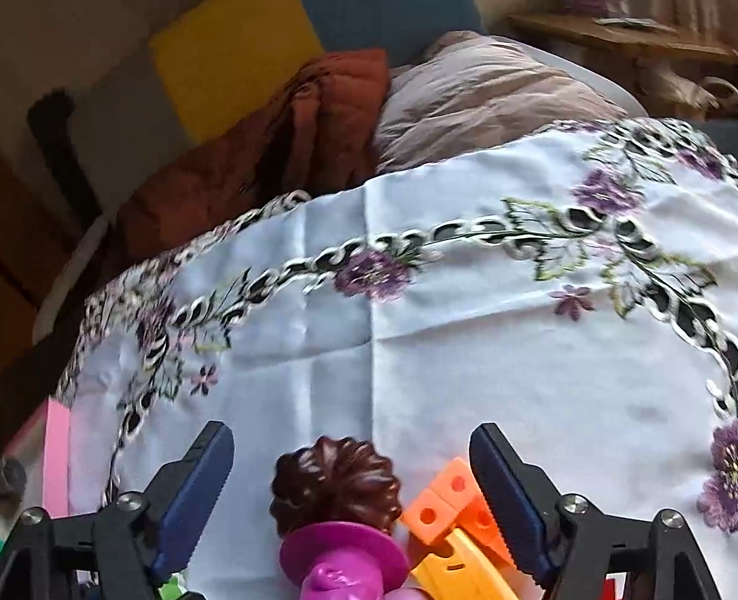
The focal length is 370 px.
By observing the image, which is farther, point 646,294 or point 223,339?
point 223,339

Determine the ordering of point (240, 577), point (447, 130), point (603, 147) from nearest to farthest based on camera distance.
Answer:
point (240, 577) < point (603, 147) < point (447, 130)

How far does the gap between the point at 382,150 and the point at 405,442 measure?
1.436ft

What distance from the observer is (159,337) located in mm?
314

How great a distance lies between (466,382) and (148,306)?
34.3cm

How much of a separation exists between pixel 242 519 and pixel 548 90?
55.8cm

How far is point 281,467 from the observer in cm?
16.3

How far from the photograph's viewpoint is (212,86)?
2.318ft

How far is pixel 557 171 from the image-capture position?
0.952 ft

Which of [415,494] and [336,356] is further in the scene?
[336,356]

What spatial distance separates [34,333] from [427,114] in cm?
90.2

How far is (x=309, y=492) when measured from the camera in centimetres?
14.7

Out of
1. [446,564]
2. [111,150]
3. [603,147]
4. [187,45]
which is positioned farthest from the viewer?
[111,150]

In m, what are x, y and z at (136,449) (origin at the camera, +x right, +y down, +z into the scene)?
(-0.180, 0.114, 0.231)

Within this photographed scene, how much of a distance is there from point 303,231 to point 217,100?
62.0cm

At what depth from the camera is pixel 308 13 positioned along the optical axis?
633mm

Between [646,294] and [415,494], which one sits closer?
[415,494]

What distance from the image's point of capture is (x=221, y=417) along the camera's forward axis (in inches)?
9.08

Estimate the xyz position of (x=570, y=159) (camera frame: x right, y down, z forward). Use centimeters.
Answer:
(19.0, -13.4, 29.7)

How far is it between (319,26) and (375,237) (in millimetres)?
661

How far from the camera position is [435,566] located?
12.1 cm

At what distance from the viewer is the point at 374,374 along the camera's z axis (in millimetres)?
220

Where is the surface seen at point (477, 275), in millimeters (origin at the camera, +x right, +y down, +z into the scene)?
(74, -17, 246)
